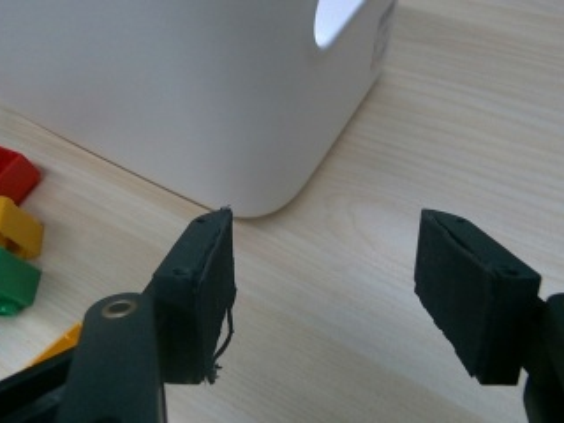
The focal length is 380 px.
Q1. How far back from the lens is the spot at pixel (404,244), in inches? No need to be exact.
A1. From where the picture was taken, the spot at pixel (404,244) is about 8 inches away.

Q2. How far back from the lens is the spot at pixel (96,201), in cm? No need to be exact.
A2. Measured from the camera, the spot at pixel (96,201) is 23 centimeters away.

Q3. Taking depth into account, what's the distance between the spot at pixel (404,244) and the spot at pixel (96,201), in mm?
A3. Measured in 3D, the distance from the spot at pixel (404,244) to the spot at pixel (96,201) is 175 millimeters.

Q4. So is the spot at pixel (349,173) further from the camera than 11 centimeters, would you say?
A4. yes

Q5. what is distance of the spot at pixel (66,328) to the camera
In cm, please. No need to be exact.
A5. The camera is separated from the spot at pixel (66,328) by 19 centimeters.

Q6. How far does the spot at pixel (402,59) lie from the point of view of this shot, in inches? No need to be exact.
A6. The camera is separated from the spot at pixel (402,59) by 11 inches.

